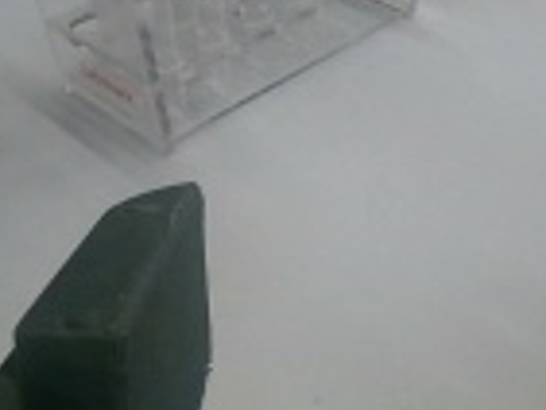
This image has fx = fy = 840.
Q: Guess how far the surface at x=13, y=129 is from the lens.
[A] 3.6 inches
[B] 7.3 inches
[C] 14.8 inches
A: C
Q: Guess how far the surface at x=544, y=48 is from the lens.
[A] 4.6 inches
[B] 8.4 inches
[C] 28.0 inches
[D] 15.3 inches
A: D
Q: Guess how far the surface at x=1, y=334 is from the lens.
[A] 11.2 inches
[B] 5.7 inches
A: A
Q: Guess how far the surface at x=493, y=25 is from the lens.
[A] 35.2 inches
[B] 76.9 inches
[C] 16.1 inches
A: C
